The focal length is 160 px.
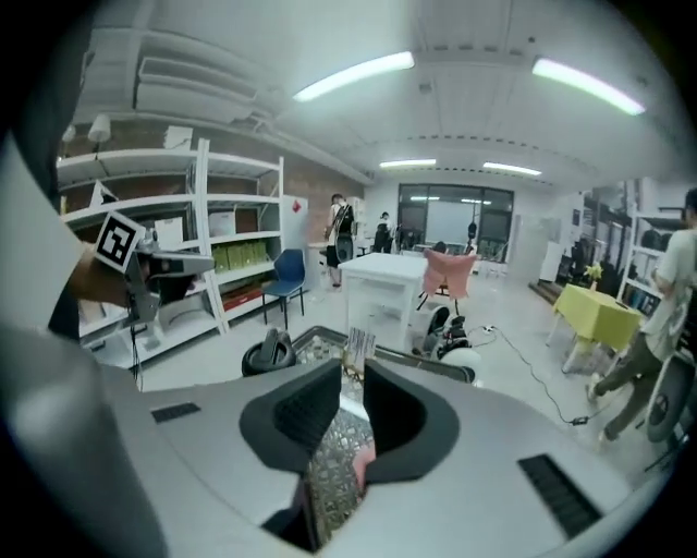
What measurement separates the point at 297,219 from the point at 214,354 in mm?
2000

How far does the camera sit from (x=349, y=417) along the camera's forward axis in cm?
33.7

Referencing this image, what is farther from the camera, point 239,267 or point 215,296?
point 239,267

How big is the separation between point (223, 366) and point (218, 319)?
569mm

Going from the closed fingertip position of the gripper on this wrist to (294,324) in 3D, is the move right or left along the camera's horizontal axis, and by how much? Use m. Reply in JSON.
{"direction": "left", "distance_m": 0.682}

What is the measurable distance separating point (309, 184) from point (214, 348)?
3.248 m

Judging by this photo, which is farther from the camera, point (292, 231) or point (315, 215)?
point (315, 215)

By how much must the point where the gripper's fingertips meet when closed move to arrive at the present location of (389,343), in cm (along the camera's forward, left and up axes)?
(146.1, -37.2, -58.7)

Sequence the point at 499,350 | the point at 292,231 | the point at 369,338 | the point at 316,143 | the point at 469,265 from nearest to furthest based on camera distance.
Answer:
1. the point at 369,338
2. the point at 499,350
3. the point at 469,265
4. the point at 292,231
5. the point at 316,143

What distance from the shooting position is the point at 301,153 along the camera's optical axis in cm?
246.3

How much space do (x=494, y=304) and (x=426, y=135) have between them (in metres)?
3.248

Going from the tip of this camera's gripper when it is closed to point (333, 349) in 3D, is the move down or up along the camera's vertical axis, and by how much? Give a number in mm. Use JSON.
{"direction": "down", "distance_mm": 204}

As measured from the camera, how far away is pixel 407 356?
52.5cm

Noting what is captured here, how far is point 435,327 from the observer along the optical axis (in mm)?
1336

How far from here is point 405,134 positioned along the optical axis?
236.2 cm

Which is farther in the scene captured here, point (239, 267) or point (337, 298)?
point (337, 298)

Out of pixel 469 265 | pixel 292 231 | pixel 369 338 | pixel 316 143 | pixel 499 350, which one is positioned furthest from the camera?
pixel 316 143

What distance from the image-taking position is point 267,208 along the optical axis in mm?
2109

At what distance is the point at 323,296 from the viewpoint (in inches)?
102.24

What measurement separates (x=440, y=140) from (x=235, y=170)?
3411mm

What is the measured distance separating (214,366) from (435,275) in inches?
99.65

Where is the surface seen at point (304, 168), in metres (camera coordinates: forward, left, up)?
(2.835, 0.968, 2.230)

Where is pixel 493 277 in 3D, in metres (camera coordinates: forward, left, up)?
(3.735, -3.908, 0.078)

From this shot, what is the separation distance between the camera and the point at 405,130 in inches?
87.45

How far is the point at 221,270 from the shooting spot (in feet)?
5.505

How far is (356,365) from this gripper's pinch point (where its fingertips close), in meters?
0.423

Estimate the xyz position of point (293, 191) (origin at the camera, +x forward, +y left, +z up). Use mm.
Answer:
(2774, 1119, 1675)
